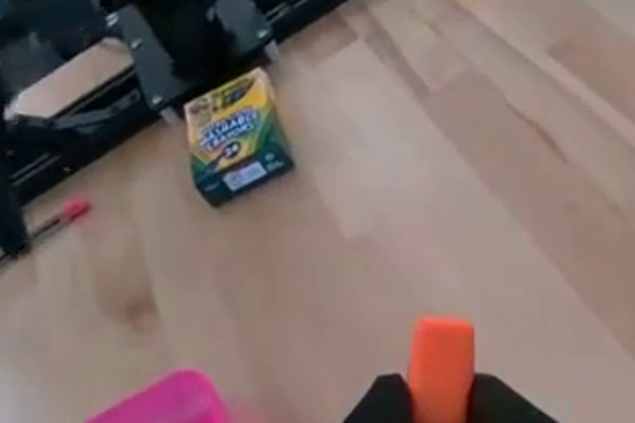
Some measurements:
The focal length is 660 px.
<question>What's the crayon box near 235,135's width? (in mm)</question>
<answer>76</answer>
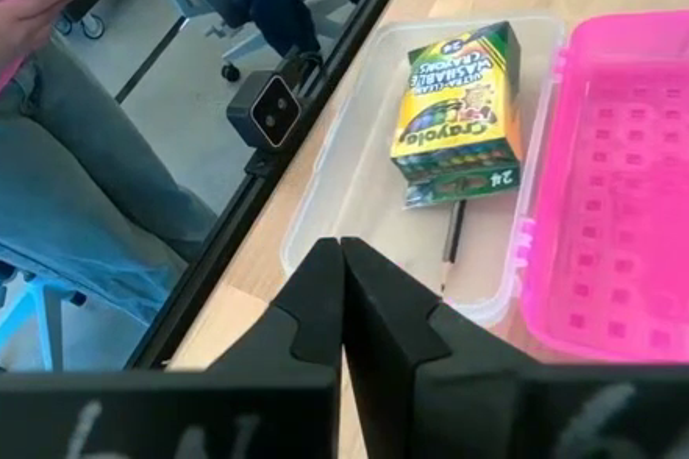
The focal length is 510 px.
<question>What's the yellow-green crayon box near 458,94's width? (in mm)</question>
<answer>70</answer>
